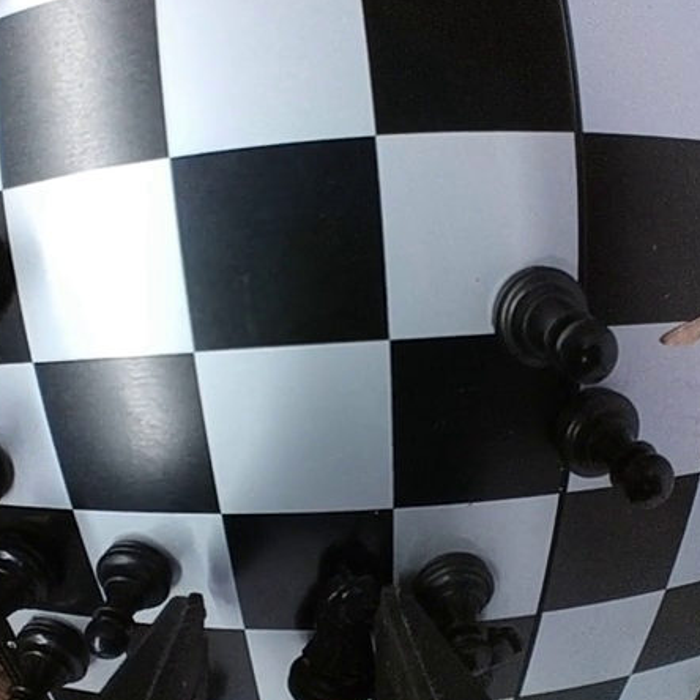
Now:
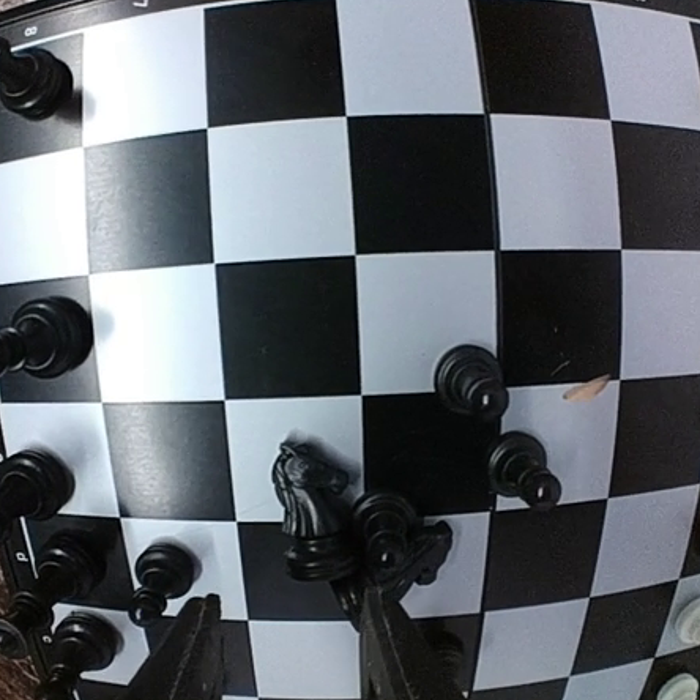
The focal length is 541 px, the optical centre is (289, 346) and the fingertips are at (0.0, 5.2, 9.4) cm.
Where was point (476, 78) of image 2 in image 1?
out of view
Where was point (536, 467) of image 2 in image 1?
[635, 443]
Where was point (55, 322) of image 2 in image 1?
out of view
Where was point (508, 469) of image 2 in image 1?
[594, 443]
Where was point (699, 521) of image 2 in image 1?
out of view
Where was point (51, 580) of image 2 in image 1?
out of view
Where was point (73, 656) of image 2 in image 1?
[36, 675]
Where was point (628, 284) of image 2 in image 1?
out of view
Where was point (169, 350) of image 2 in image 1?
[114, 286]
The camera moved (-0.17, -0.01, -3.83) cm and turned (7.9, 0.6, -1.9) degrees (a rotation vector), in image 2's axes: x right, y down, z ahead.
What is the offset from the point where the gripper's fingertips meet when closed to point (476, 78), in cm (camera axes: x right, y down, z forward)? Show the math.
Same point in image 1: out of view, so can't triangulate
Depth by eye: about 10.8 cm
Right of the camera: about 4.3 cm
Down from the camera: about -6.1 cm
Offset = (right, down, depth) - fingertips = (4.3, -6.1, 10.8) - (0.0, 5.2, 9.4) = (4.3, -11.3, 1.4) cm
Between the fingers? no
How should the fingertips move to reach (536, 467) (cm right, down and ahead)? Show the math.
Same point in image 1: (635, 443)
Lens distortion: too large to triangulate
Depth by eye: about 10.5 cm
Right of the camera: about 5.3 cm
Down from the camera: about 2.6 cm
Offset = (right, down, depth) - fingertips = (5.3, 2.6, 10.5) - (0.0, 5.2, 9.4) = (5.3, -2.6, 1.1) cm
Between the fingers? no
